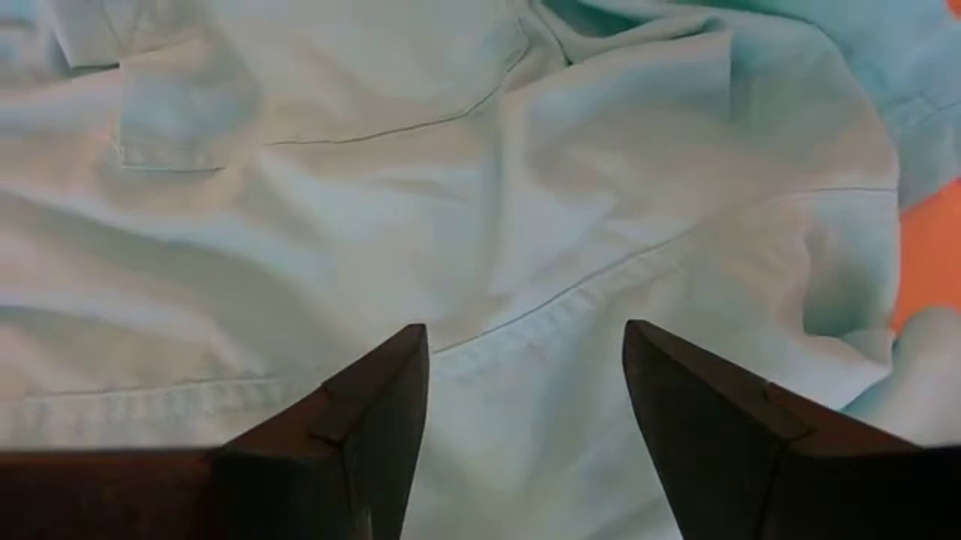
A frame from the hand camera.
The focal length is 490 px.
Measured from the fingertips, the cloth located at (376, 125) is 5 inches away.
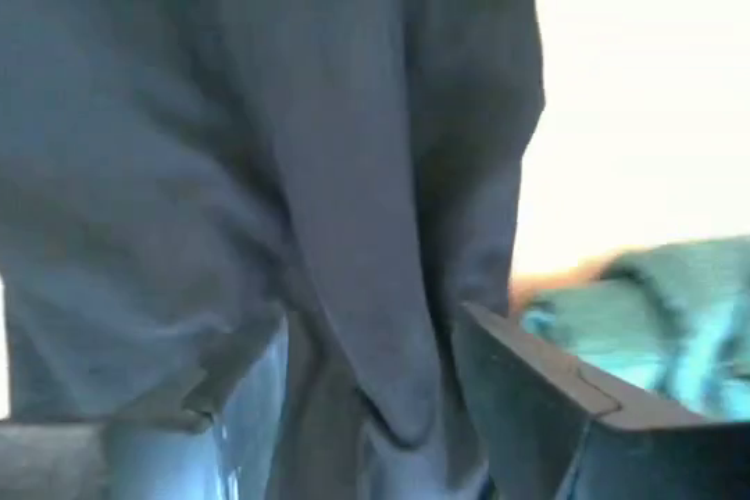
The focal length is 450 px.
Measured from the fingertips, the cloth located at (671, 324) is 5 inches away.
